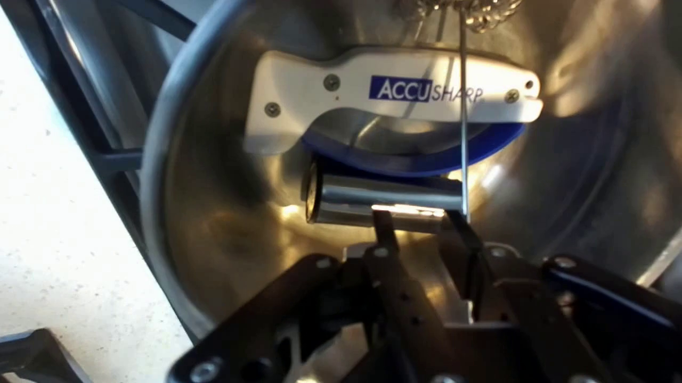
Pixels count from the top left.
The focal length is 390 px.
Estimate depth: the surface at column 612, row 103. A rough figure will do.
151 mm
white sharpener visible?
yes
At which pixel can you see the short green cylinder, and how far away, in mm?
not in this picture
